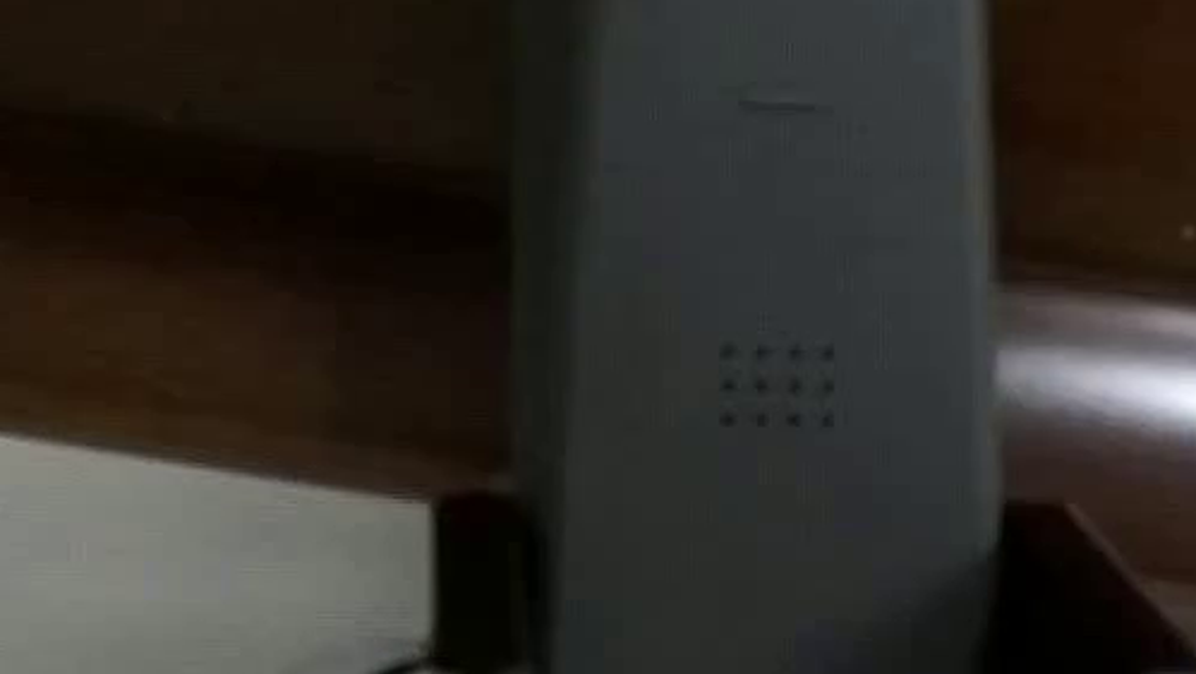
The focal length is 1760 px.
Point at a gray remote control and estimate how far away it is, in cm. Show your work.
Position in the image: (784, 221)
Edges: (514, 183), (991, 183)
Size in pixels = 991 - 514 = 477 px
Actual size ≈ 4.4 cm
Depth = focal length · actual size / size in pixels = 1760 · 4.4 / 477 = 16.2 cm
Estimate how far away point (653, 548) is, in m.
0.159
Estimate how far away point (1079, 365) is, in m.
0.201
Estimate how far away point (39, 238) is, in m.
0.216
